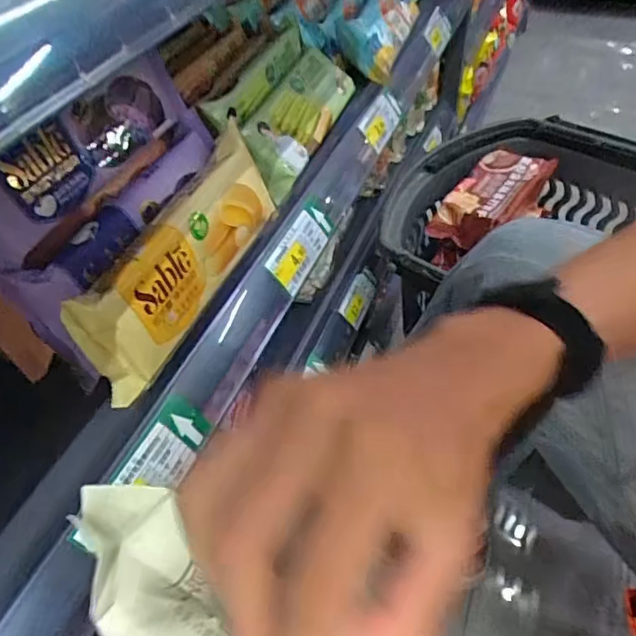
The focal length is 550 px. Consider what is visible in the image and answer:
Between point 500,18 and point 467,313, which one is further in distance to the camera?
point 500,18

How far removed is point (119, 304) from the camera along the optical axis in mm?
302

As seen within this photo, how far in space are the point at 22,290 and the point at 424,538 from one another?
0.830 feet

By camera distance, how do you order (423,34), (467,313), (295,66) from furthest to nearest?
(423,34) > (295,66) > (467,313)

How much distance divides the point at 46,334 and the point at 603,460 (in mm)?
364

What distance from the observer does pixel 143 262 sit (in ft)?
1.04

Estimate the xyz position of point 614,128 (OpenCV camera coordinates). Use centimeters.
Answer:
(113.6, -72.7, 210.4)

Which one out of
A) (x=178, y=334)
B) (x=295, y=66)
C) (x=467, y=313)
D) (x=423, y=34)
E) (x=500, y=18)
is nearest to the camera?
(x=467, y=313)

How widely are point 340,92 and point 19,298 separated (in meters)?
0.38

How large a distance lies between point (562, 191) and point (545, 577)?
52.8 centimetres

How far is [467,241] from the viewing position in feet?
2.29

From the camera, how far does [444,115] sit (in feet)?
3.23

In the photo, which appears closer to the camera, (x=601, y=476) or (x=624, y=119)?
(x=601, y=476)

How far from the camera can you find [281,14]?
0.58m

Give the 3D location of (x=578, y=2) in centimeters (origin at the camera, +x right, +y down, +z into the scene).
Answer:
(102.8, -124.5, 216.7)

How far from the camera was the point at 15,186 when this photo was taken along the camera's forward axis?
0.31 m

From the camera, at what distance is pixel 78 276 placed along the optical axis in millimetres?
324

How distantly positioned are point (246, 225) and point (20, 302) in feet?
0.51

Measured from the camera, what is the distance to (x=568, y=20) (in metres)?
2.07

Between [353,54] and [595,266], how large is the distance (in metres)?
0.39

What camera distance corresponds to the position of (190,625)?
0.20m

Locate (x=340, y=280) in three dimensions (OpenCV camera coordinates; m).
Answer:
(0.027, -0.046, 0.672)

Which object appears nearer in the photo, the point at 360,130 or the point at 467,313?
the point at 467,313
